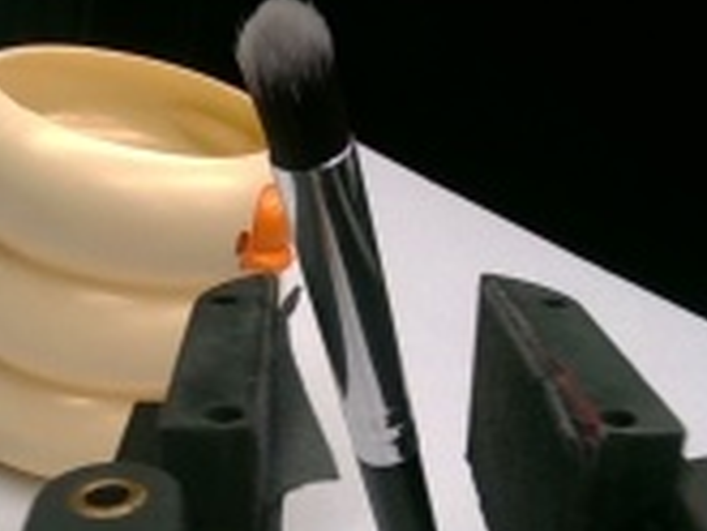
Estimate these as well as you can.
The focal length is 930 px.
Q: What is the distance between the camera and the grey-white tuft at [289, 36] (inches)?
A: 3.1 in
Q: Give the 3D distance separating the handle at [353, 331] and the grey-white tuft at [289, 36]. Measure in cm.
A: 3.1 cm
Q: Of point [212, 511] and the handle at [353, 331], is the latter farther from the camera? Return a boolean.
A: true
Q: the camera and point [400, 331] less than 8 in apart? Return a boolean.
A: false
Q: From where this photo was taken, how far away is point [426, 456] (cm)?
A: 32.0 cm
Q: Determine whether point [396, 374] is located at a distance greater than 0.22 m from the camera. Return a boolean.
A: false
